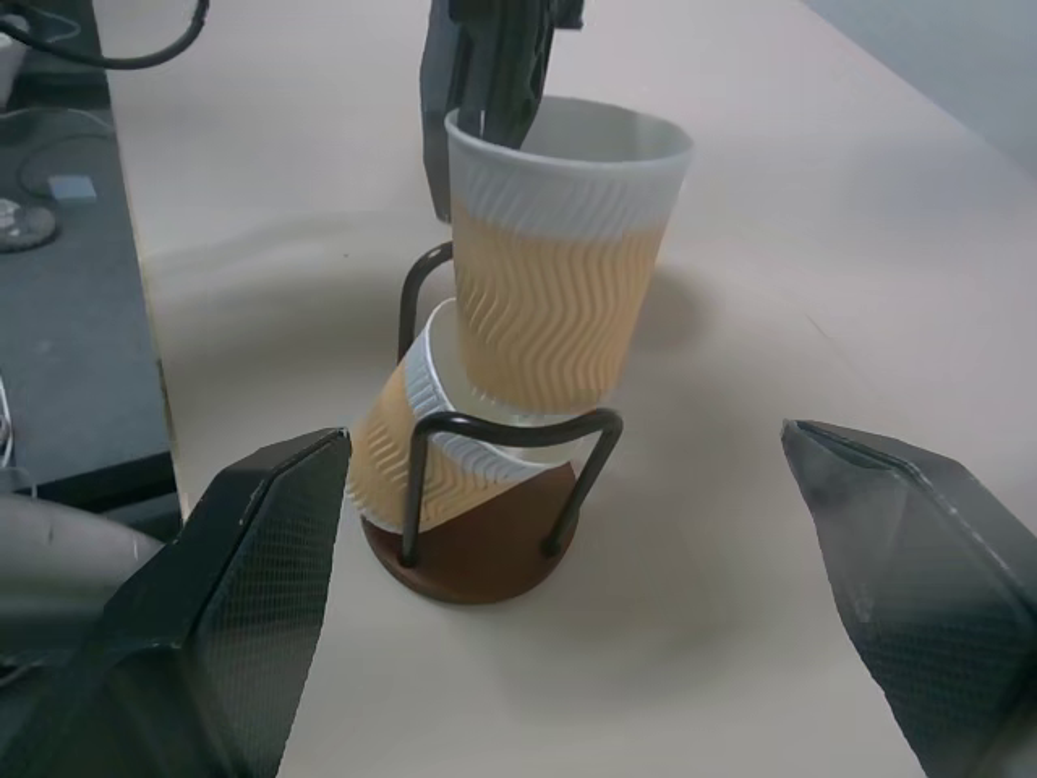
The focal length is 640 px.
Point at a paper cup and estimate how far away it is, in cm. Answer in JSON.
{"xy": [559, 219], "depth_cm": 15.8}
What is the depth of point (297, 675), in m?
0.078
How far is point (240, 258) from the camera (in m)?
0.367
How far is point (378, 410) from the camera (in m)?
0.247
